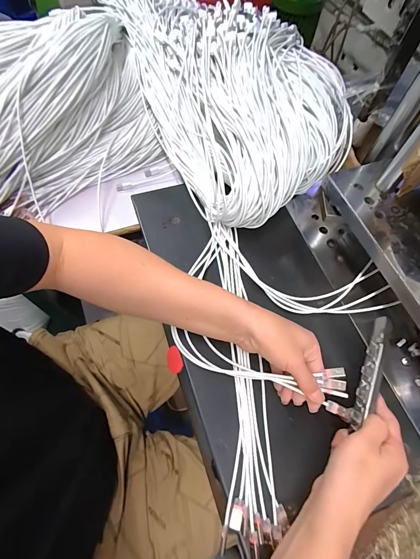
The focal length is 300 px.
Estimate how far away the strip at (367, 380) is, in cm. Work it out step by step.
Endpoints: (385, 316), (358, 428)
True size ≈ 14.8 cm
Size in pixels = √((385 − 358)² + (428 − 316)²) = 115 px
Distance = focal length × true size / size in pixels = 300 × 14.8 / 115 = 38.6 cm
